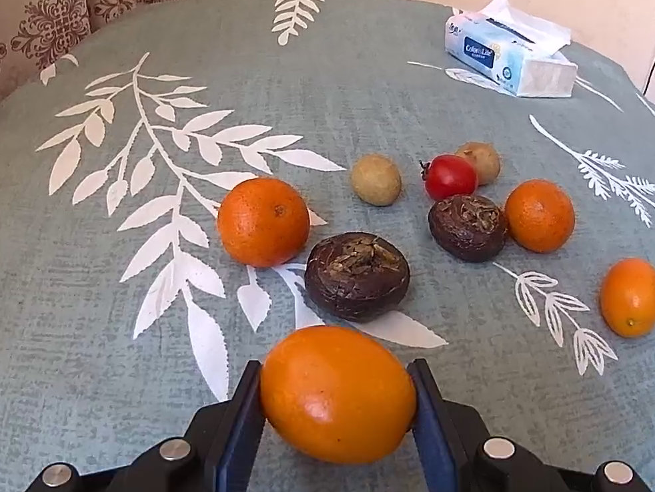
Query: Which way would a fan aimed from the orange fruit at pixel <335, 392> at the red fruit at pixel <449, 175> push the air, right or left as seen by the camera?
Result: right
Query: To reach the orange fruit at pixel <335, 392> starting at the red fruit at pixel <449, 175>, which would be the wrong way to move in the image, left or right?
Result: right
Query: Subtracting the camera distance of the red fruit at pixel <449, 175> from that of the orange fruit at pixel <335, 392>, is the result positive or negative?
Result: negative
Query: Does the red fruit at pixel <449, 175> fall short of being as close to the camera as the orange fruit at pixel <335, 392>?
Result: yes
